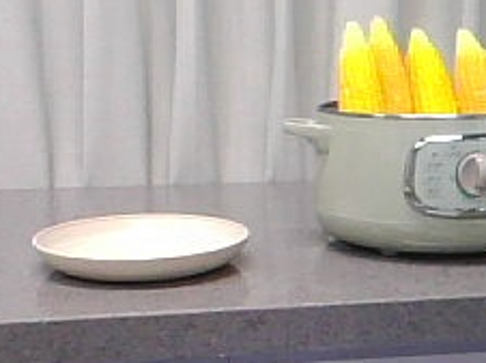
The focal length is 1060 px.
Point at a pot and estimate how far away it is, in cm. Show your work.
Pixel: (413, 181)
Edges: (434, 114), (437, 251)
Size in pixels = sqrt((437 - 434)^2 + (251 - 114)^2) = 137 px
True size ≈ 12.4 cm
Distance from the camera = focal length * true size / size in pixels = 1060 * 12.4 / 137 = 95.9 cm
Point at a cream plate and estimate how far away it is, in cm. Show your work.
Pixel: (143, 235)
Edges: (35, 247), (241, 247)
Size in pixels = 241 - 35 = 206 px
True size ≈ 18.8 cm
Distance from the camera = focal length * true size / size in pixels = 1060 * 18.8 / 206 = 96.7 cm
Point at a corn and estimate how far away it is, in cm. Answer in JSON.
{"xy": [476, 78], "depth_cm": 109.1}
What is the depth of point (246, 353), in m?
0.841
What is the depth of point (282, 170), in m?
1.468
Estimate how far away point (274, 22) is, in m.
1.414
